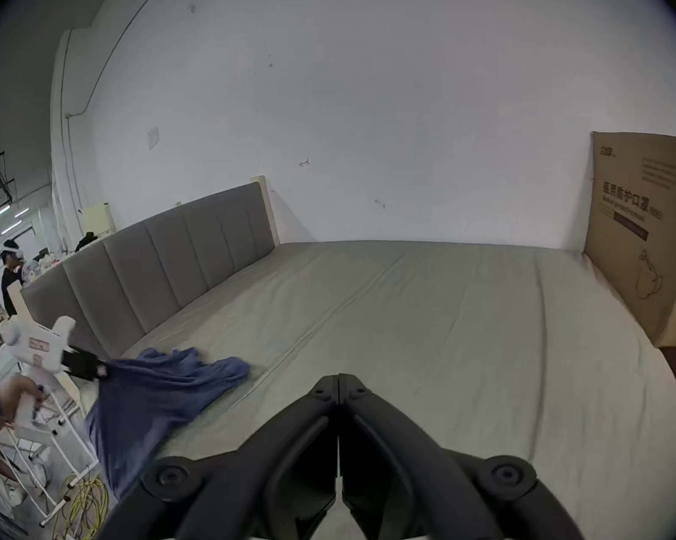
### What depth does the camera see the spot at pixel (424, 409) at, in inches? Round it.
13 inches

### depth of the spot at pixel (206, 226)
Give it in inches. Round it.
34 inches

### depth of the spot at pixel (344, 77) relative to the spot at pixel (497, 128), how much more
Give it in inches. Round it.
5 inches

### how far the spot at pixel (424, 409) from the spot at pixel (206, 226)
Give it in inches. Round it.
37 inches

### The spot at pixel (528, 169) or the spot at pixel (340, 244), which one's closer?
The spot at pixel (528, 169)

### distance camera the spot at pixel (476, 209)
Give it in inches. Round it.
33 inches

### From the spot at pixel (340, 244), how far is the spot at pixel (476, 209), in inches? Round it.
24 inches

